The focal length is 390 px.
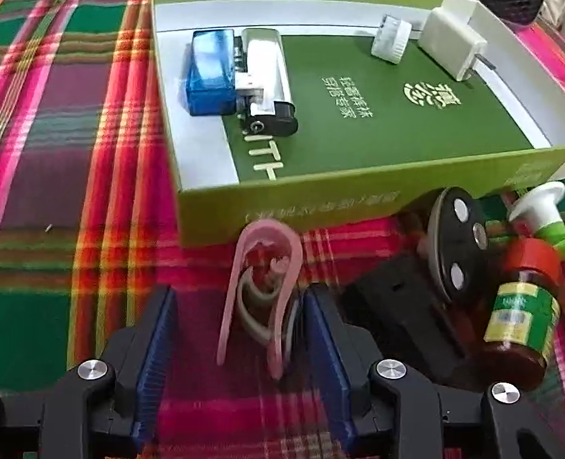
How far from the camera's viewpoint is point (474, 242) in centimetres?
14.0

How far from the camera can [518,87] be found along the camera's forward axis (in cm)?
23.0

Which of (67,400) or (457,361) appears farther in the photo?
(457,361)

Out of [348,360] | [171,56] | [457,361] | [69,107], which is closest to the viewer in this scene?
[348,360]

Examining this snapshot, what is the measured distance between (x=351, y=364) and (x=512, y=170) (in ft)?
0.43

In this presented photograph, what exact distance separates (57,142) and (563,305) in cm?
25.1

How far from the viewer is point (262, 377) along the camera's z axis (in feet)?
0.40

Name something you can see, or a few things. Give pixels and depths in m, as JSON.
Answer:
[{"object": "blue rectangular case", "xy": [210, 70], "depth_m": 0.164}, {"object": "white charger plug", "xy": [452, 41], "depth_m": 0.211}, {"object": "black plastic block", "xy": [404, 315], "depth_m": 0.118}, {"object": "small white cylinder", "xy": [392, 41], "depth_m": 0.201}]

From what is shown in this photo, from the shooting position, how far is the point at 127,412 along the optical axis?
0.07 meters

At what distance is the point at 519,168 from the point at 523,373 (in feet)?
0.31

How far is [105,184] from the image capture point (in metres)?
0.14

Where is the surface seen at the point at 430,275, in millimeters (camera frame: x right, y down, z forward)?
(54, 18, 136)

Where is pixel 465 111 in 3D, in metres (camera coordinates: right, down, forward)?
(0.112, -0.067, 0.210)

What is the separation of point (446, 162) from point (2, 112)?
0.21 meters

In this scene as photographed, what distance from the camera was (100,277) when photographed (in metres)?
0.13

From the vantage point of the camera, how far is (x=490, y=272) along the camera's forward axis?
0.14m

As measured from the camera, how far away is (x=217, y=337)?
4.89 inches

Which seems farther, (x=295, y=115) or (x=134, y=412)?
(x=295, y=115)
